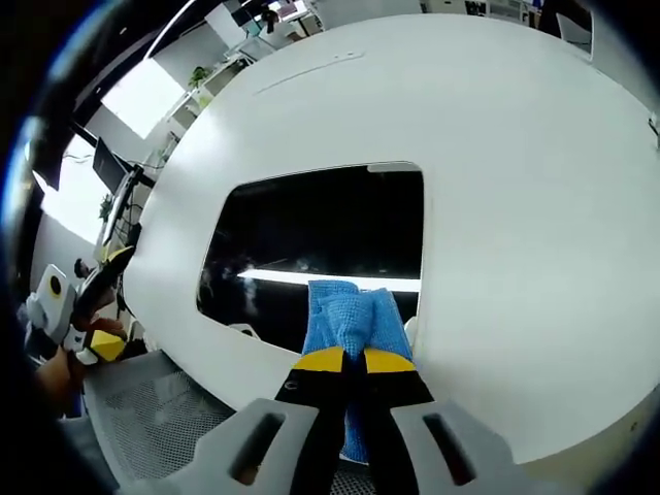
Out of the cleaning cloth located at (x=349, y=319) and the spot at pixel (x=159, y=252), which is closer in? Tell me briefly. It's the cleaning cloth located at (x=349, y=319).
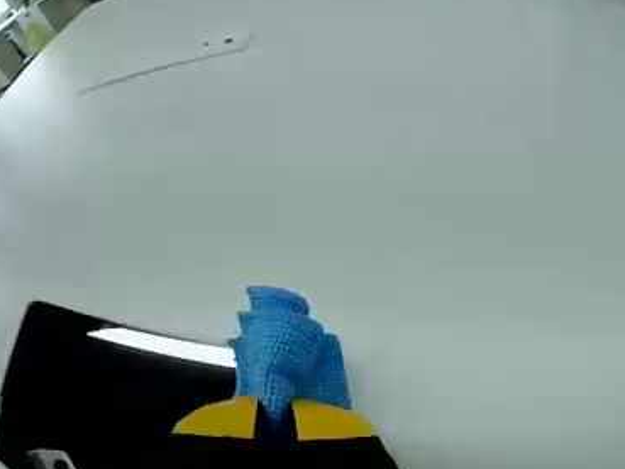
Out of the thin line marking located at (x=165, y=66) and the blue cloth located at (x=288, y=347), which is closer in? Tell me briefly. It's the blue cloth.
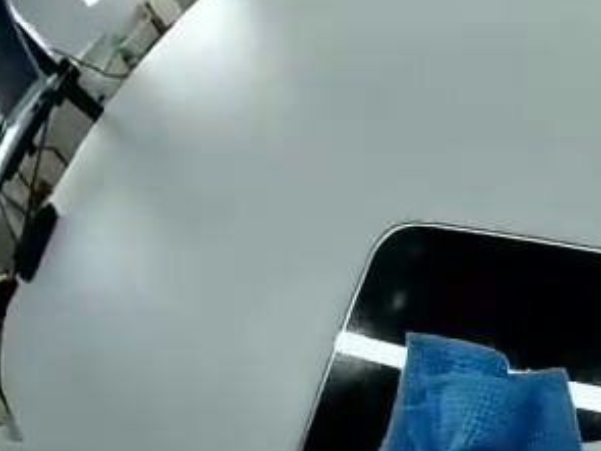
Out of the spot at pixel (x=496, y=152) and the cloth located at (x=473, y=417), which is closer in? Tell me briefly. It's the cloth located at (x=473, y=417).
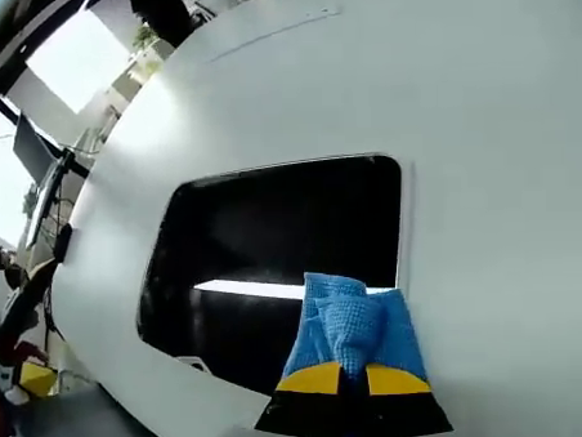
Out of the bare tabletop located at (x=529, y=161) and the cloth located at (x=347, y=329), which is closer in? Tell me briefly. It's the cloth.
